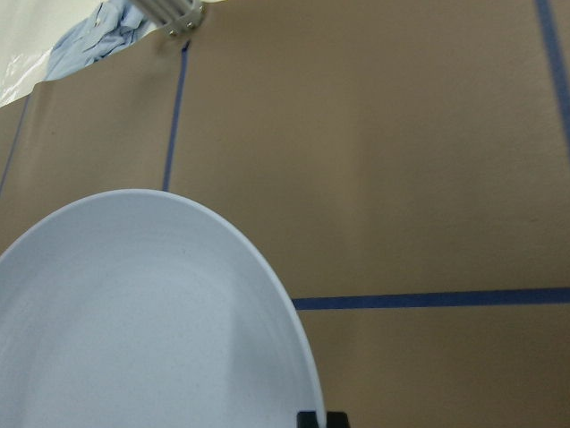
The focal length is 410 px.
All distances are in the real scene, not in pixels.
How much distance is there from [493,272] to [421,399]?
101mm

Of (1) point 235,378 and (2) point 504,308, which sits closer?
(1) point 235,378

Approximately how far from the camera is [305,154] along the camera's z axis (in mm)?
401

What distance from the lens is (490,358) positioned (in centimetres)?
27.1

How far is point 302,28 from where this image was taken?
0.46 metres

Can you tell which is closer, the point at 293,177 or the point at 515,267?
the point at 515,267

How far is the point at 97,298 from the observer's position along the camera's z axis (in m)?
0.21

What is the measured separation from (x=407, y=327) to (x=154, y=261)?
19.4 cm

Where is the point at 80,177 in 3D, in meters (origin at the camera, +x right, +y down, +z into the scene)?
(-0.290, -0.051, 0.586)

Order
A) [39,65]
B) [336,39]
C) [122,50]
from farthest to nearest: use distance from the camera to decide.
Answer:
1. [39,65]
2. [122,50]
3. [336,39]

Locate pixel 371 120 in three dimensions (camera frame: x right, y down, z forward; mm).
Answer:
(79, -85, 374)

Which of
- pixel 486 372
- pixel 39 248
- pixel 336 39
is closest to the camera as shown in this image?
pixel 39 248

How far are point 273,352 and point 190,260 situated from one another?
0.189 feet

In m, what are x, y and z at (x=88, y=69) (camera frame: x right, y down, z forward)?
(-0.323, -0.238, 0.679)

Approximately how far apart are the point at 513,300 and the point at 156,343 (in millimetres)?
228

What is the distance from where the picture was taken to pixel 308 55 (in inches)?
17.28

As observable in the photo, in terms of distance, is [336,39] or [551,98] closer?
[551,98]

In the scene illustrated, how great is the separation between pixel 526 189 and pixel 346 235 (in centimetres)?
13.7

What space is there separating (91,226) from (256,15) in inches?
15.52

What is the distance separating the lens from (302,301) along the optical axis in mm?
353

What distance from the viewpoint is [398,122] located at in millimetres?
360

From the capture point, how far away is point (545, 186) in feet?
0.94

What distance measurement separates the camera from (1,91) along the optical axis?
41.62 inches
